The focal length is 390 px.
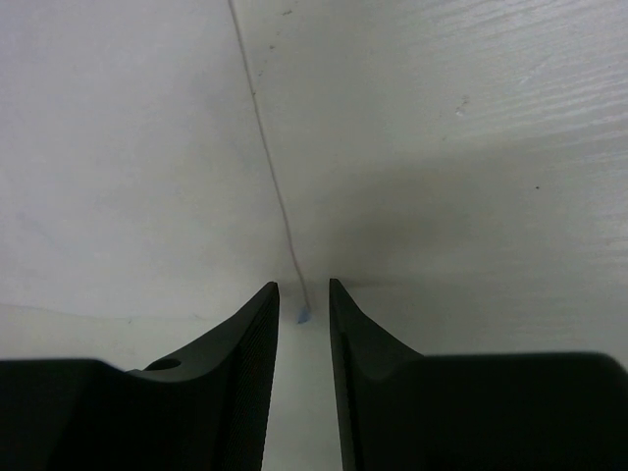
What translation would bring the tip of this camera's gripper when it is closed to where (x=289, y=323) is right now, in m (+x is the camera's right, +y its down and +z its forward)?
(-0.006, 0.017, 0.018)

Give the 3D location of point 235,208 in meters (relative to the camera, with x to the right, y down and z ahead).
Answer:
(-0.033, -0.013, 0.160)

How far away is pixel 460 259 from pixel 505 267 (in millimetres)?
14

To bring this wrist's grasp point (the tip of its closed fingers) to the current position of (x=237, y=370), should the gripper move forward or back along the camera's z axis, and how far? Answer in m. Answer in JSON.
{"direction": "back", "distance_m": 0.071}

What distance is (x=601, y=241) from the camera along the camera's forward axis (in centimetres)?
10.9

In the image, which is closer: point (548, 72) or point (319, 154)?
point (548, 72)

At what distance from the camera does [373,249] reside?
0.460 feet

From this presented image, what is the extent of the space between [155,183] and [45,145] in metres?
0.075

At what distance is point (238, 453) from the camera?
0.079 metres

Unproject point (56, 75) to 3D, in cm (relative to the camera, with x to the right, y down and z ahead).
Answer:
(-12.1, -7.7, 17.9)

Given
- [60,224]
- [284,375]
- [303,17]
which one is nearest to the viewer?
[303,17]

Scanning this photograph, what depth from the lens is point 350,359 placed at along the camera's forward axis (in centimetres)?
7.9

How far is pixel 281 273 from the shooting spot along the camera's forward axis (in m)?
0.161

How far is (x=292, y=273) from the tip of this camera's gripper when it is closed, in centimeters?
1.1

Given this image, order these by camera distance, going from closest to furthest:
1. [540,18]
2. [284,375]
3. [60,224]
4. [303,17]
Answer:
[540,18], [303,17], [284,375], [60,224]

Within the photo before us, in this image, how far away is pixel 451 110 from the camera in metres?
0.115

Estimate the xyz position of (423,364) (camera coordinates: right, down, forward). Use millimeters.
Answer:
(9, 11, 33)

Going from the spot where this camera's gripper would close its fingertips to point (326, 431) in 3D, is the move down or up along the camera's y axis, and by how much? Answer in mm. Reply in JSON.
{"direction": "down", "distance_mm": 71}

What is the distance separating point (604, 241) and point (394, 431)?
0.101 metres

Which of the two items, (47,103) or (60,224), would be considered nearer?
(47,103)

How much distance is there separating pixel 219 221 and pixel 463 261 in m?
0.099

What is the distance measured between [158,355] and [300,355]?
0.093 m

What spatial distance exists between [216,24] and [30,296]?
0.226 m

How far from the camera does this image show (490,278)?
12.6 cm

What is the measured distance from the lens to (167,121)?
16.0 centimetres

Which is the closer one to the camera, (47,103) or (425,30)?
(425,30)

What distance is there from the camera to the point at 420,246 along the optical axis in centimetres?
13.3
